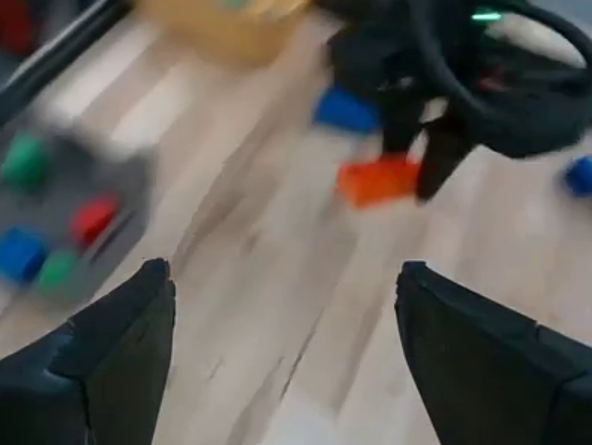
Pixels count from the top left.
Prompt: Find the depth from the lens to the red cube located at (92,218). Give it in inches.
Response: 15.8

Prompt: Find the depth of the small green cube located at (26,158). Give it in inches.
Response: 16.6

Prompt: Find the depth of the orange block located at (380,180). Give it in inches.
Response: 14.6

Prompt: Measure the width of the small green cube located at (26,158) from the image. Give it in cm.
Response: 3.7

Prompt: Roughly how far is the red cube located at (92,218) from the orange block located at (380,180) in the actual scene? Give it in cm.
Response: 23.4

